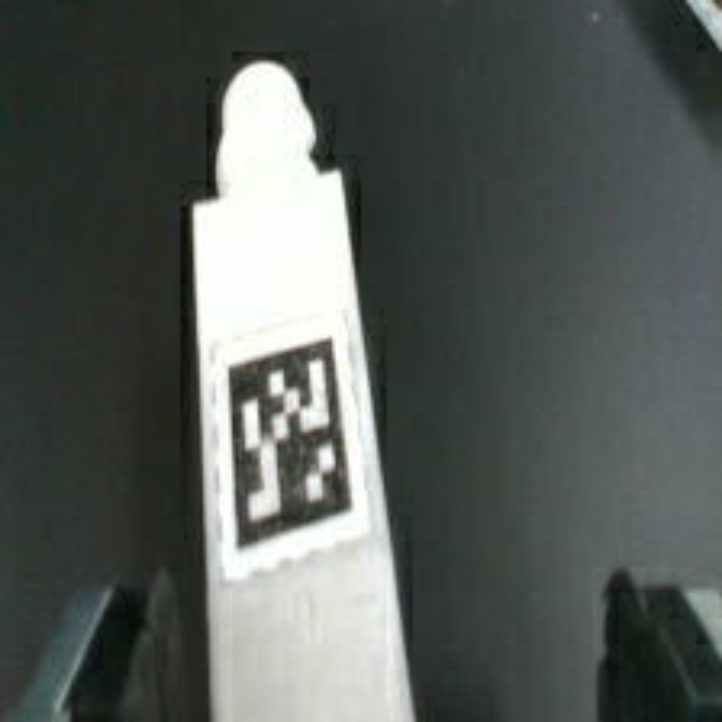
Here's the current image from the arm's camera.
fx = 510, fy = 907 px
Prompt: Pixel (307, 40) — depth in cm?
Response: 15.5

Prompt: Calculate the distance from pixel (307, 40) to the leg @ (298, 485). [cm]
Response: 9.5

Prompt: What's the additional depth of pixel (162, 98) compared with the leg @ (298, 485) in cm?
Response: 6.0

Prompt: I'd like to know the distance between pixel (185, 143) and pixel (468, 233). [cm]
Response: 8.0

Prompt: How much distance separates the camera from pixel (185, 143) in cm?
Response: 14.3

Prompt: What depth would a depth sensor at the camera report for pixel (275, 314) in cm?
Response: 9.5

